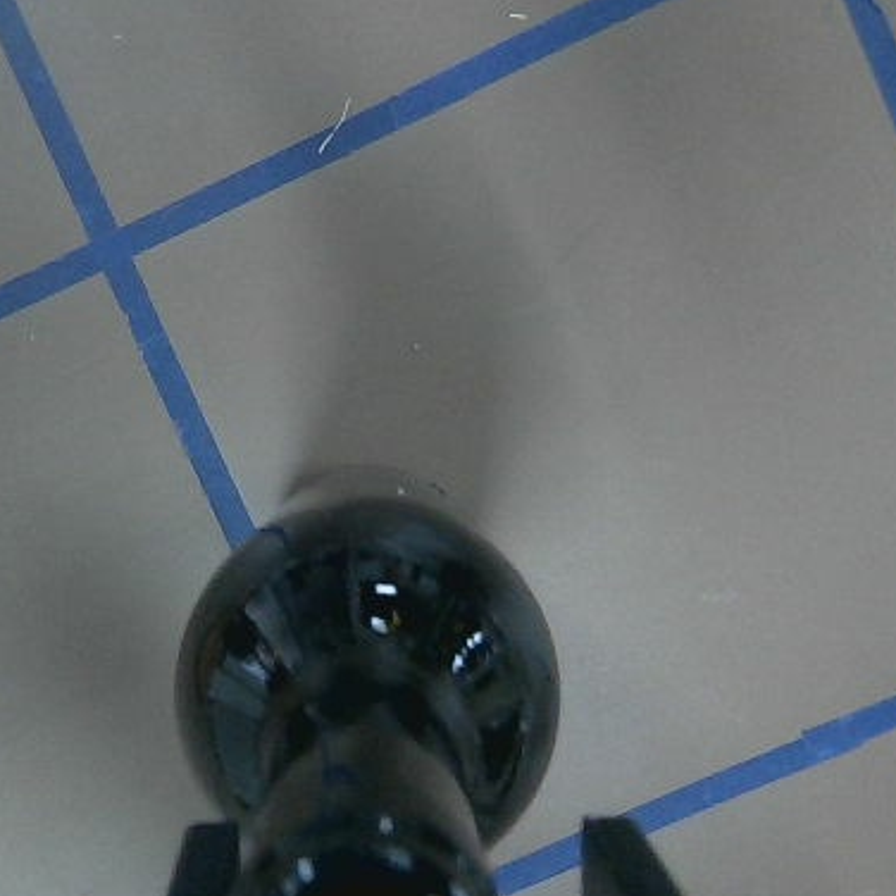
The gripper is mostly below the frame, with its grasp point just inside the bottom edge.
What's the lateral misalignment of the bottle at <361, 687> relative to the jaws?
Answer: 0.3 in left
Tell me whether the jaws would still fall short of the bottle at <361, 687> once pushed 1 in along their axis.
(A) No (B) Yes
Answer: A
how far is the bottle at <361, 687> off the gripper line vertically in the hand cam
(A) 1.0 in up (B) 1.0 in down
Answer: A
